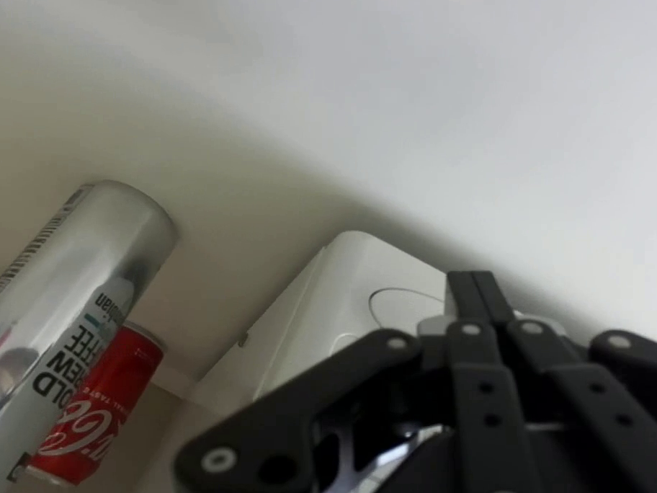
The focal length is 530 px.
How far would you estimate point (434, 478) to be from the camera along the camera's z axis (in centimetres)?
8.3

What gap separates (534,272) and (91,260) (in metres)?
0.201

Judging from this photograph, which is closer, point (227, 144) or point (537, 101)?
point (537, 101)

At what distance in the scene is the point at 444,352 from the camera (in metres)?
0.118

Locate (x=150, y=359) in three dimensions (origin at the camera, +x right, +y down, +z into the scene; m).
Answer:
(-0.142, 0.091, 0.439)

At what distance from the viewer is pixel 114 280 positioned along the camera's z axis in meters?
0.262

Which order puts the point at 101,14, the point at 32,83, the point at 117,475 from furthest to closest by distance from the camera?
1. the point at 117,475
2. the point at 32,83
3. the point at 101,14

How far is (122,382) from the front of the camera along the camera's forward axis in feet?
1.370

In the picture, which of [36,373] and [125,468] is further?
[125,468]

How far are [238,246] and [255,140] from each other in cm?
8.4

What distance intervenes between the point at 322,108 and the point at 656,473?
0.498 ft

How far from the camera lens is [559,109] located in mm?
155

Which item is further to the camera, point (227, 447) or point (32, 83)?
point (32, 83)

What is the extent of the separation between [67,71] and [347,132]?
0.121 m

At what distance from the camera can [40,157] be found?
0.287 meters

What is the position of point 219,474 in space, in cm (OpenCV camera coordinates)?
(-1.7, 3.5, 8.4)

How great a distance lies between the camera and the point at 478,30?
14.5cm

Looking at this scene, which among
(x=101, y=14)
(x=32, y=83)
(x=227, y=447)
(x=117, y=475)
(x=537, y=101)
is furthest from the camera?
(x=117, y=475)

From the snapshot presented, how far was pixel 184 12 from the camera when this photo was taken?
0.592 ft

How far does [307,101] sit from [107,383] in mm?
310

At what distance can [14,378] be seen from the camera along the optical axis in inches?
8.89

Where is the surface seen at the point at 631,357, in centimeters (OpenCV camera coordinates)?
(6.6, 2.4, 11.0)

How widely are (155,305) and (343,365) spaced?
30.9 centimetres
